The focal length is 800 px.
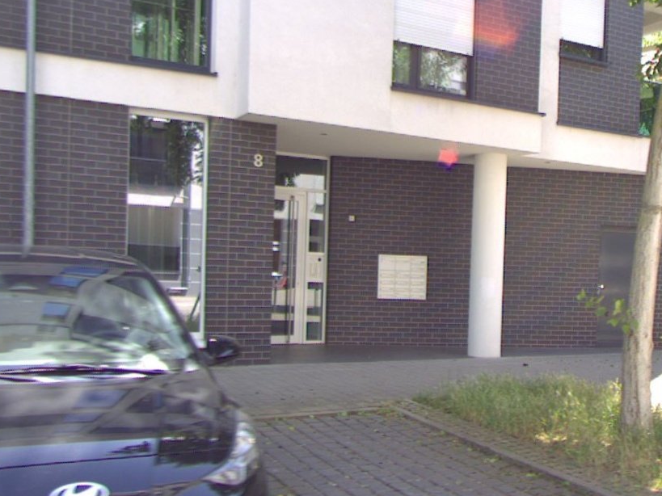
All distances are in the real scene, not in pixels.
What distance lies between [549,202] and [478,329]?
2.91 m

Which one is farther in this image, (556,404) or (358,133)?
(358,133)

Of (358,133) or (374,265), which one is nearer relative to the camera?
(358,133)

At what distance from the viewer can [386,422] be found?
714 centimetres

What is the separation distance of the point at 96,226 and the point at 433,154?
5.78 meters

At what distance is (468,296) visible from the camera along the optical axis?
12186 millimetres

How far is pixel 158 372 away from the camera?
362 centimetres

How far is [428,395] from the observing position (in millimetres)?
8131

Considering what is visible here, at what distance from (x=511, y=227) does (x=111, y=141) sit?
6885mm

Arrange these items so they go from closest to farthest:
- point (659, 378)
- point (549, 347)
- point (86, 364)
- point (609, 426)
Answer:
point (86, 364) < point (609, 426) < point (659, 378) < point (549, 347)

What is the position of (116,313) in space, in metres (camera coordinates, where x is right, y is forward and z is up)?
(-1.23, 4.78, -0.38)

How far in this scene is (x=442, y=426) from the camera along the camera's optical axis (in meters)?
6.86

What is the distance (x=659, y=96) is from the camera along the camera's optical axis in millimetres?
6326

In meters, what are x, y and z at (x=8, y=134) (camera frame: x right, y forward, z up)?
(-3.51, 9.23, 1.19)

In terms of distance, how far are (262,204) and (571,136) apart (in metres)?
5.36

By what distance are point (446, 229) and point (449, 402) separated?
6062 millimetres

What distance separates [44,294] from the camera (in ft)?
13.3

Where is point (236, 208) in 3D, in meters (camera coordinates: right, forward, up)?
(-1.18, 10.34, 0.48)

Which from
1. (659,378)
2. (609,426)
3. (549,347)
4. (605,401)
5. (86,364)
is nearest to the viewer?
(86,364)

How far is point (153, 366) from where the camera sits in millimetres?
3624

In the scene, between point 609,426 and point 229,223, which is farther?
point 229,223

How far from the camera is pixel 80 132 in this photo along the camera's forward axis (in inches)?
376

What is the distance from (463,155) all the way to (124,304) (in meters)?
8.97
